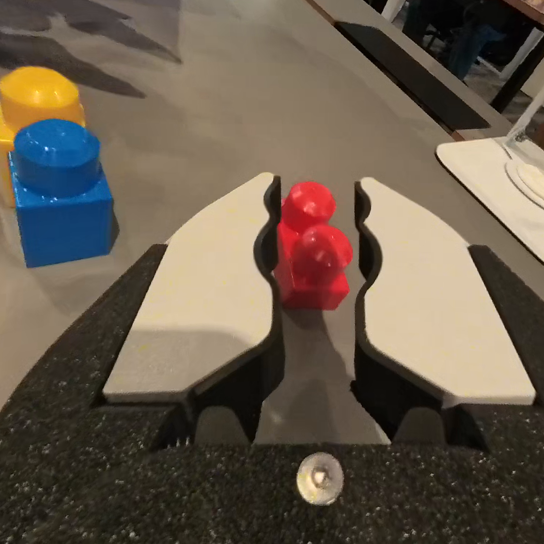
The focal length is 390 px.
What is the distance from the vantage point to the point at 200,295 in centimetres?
8.4

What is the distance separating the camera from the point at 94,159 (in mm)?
153

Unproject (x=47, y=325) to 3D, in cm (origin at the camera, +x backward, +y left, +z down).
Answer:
(-17.0, 8.5, 1.8)

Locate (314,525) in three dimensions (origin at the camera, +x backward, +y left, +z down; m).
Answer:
(-0.050, -0.006, 0.028)

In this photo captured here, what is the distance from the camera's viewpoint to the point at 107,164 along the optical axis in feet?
0.737

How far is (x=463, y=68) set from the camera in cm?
187.3

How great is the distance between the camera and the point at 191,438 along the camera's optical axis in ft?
0.240

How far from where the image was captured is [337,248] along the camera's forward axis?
18.5cm

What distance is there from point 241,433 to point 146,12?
403 mm

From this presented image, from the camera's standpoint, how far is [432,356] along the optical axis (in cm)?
6.8

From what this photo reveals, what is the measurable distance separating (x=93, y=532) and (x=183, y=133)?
24.5 centimetres

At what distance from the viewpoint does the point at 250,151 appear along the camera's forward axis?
0.891 ft

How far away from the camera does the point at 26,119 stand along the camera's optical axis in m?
0.162

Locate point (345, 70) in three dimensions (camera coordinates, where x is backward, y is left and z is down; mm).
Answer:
(-409, -86, -233)

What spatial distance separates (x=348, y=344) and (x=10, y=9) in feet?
1.091
